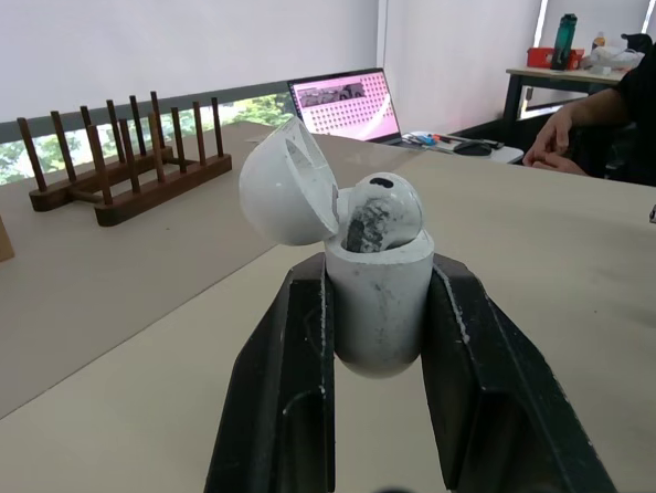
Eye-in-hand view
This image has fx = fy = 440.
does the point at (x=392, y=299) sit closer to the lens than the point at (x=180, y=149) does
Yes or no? yes
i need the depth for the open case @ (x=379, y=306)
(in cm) roughly 7.7 centimeters
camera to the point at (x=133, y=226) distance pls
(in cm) roughly 41.7 centimeters
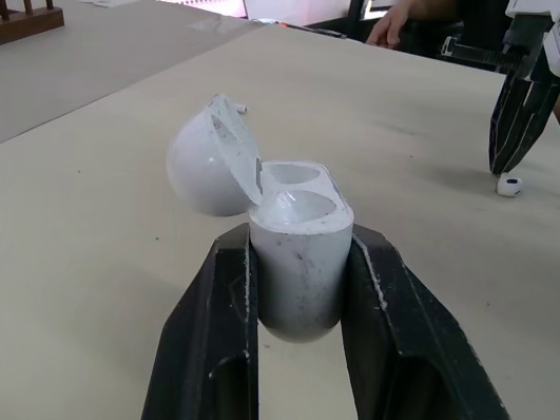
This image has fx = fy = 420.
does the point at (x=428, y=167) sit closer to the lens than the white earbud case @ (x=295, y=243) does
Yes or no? no
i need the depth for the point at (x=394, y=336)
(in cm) roughly 6.3 centimeters
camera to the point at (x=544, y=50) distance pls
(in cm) roughly 23.8 centimeters
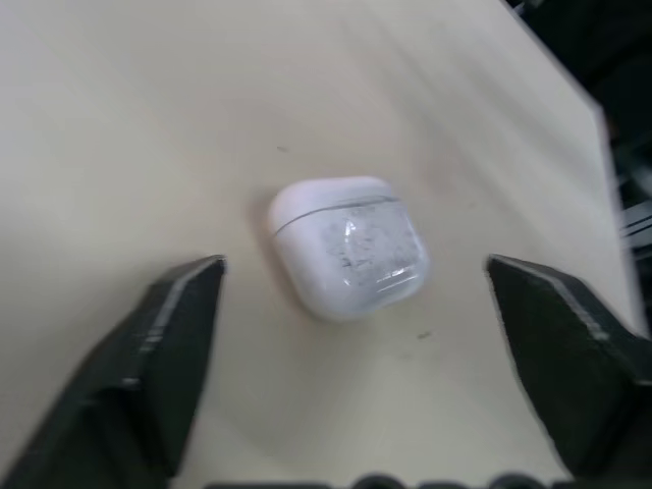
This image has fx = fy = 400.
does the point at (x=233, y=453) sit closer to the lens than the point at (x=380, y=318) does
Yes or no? yes
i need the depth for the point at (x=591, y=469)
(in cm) roughly 6.7 centimeters
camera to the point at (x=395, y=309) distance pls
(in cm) roughly 13.2 centimeters
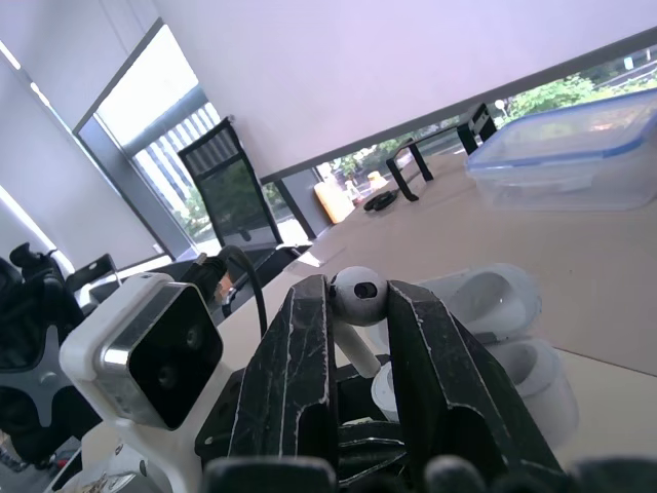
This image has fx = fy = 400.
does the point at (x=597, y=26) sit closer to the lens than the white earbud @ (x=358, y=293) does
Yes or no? no
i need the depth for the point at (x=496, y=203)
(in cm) roughly 49.4 centimeters
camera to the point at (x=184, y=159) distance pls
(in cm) roughly 156.2 centimeters
